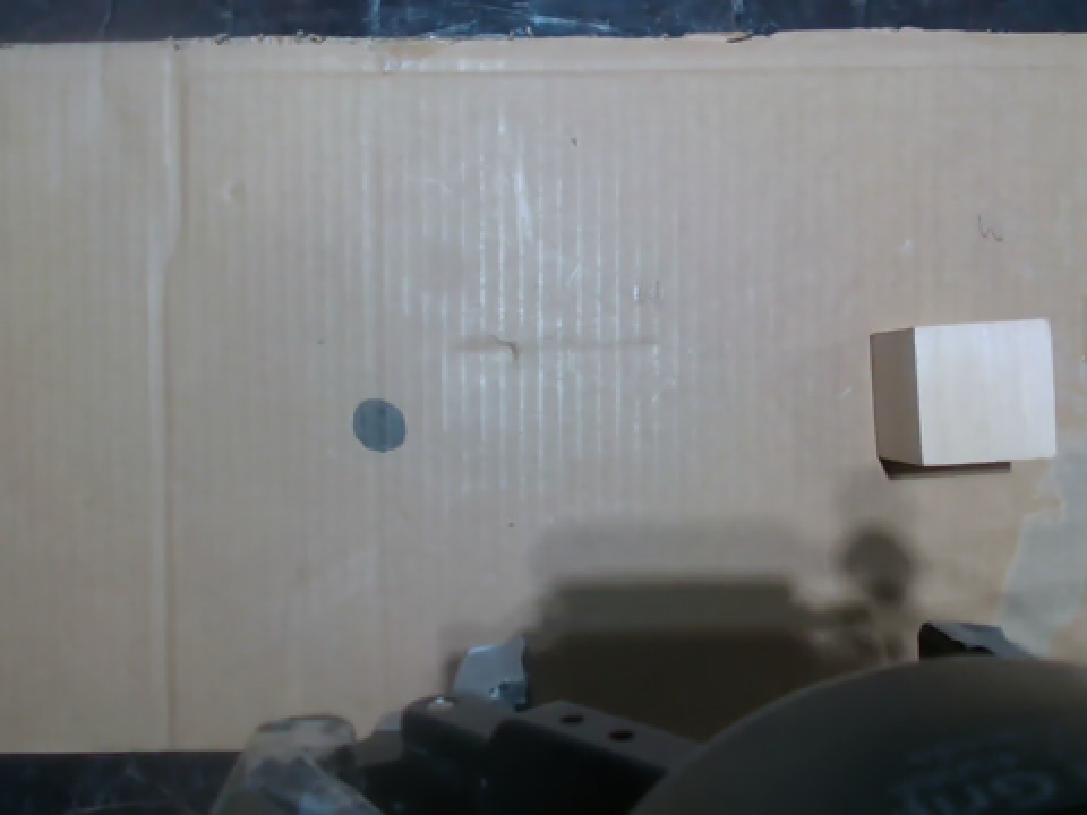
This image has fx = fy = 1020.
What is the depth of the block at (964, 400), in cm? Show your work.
Real size: about 5.0 cm
Edge pixels: (959, 324), (968, 462)
Size in pixels = sqrt((968 - 959)^2 + (462 - 324)^2) = 138 px
Distance from the camera = focal length * real size / size in pixels = 1020 * 5.0 / 138 = 37.0 cm
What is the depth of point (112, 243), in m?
0.416
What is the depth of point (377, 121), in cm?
41.6
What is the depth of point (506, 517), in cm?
41.8
